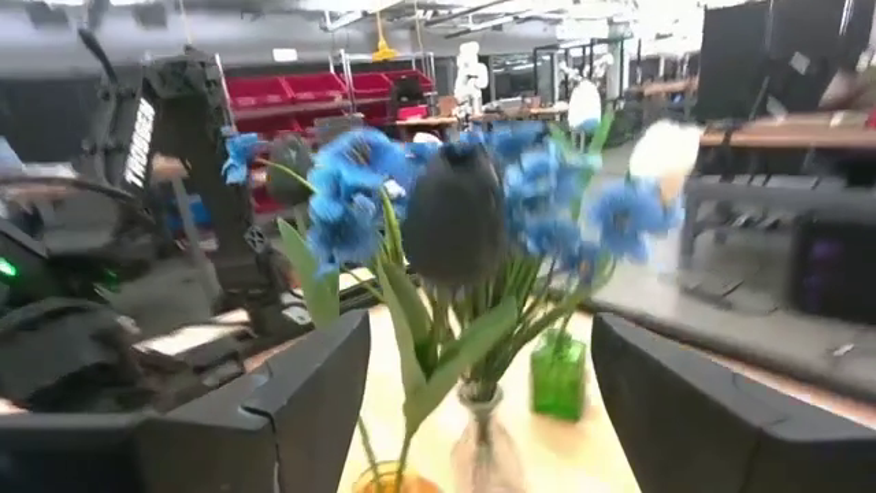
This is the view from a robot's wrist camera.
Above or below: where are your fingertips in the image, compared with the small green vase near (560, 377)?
Above.
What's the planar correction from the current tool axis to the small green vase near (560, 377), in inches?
Right: 4.4 in, down: 8.9 in.
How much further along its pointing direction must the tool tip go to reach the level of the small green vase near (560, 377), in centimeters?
27.9 cm.
